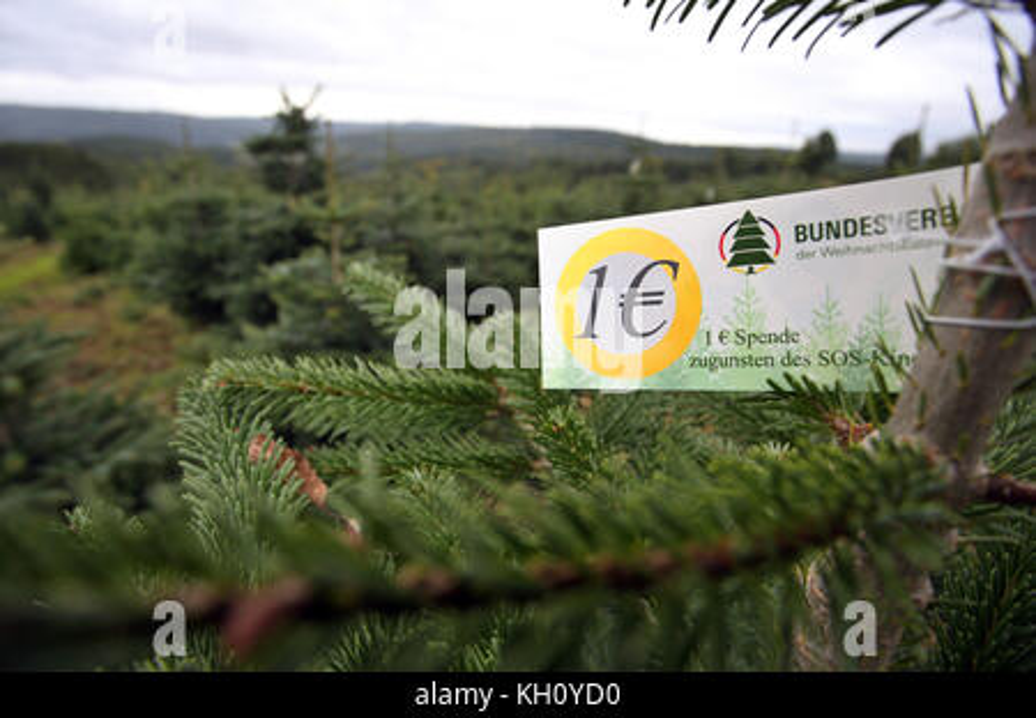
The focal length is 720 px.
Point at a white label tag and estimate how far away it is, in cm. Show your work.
Position in the image: (747, 291)
Opposite edges: (544, 327), (940, 254)
Size in the image = sqrt((940 - 544)^2 + (327 - 254)^2) = 403 px
Physical size ≈ 11.5 cm
Depth = focal length * physical size / size in the image = 720 * 11.5 / 403 = 20.5 cm
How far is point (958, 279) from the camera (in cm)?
13.4
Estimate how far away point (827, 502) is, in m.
0.113
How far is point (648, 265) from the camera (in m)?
0.216
